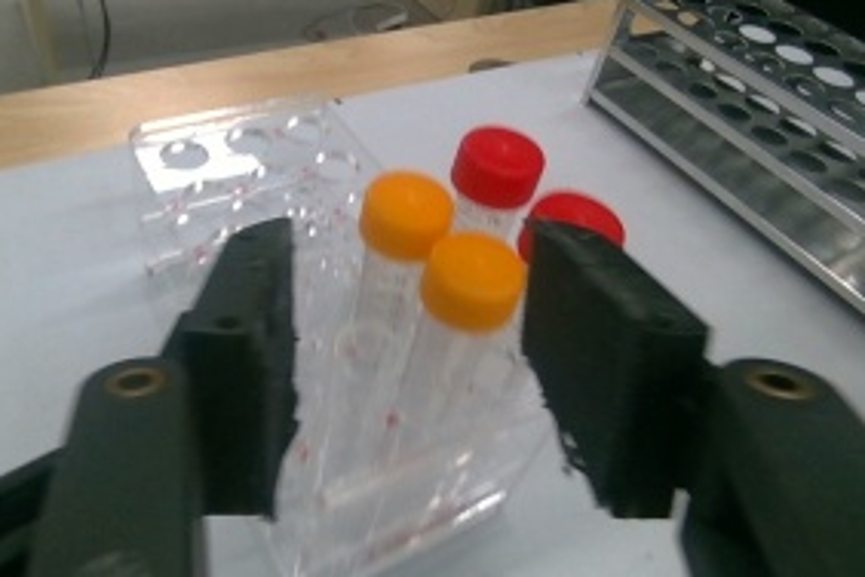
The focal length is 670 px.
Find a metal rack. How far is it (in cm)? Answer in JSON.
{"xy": [829, 139], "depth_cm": 31.9}
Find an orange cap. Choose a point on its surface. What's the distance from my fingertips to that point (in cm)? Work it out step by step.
Where the fingertips would meet: at (402, 276), depth ≈ 11.2 cm
Orange cap: at (470, 283), depth ≈ 13.5 cm
Ahead = object depth − fingertip depth = 13.5 − 11.2 = 2.3 cm
Right of the fingertips ≈ 1.6 cm
Down from the fingertips ≈ 0.2 cm
Distance = √(ahead² + right² + down²) = √(2.3² + 1.6² + 0.2²) = 2.8 cm
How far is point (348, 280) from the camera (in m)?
0.203
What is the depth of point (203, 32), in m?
1.836
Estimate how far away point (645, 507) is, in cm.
7.9
